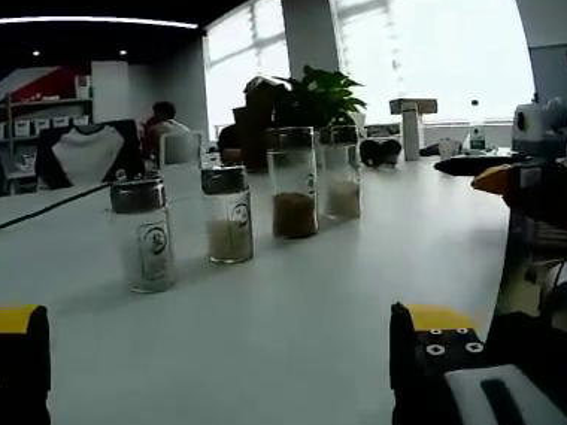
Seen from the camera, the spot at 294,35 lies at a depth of 9.5 ft.
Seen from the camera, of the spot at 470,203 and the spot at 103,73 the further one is the spot at 103,73.
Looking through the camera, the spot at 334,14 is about 8.3 ft away.
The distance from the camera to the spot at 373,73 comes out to 8.2 ft.
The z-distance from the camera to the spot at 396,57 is 7.5 ft.
